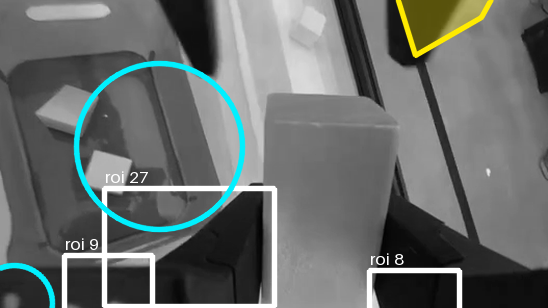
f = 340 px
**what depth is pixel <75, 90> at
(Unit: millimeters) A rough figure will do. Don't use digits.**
Two hundred ninety-four millimetres.

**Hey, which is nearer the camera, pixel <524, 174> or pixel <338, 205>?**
Pixel <338, 205>.

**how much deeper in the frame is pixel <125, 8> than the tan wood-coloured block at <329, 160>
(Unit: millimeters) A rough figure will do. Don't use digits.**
Two hundred five millimetres.

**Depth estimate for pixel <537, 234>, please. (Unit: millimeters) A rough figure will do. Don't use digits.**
One thousand nine hundred ninety-three millimetres.

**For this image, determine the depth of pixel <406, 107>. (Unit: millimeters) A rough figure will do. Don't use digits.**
One thousand seven hundred twenty-three millimetres.

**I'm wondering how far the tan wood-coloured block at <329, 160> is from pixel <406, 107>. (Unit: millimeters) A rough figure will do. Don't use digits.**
One thousand seven hundred ninety-two millimetres.

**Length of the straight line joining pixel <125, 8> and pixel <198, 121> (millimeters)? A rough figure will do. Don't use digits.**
One hundred sixteen millimetres.

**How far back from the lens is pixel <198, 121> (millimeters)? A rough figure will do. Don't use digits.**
Three hundred thirty-two millimetres.

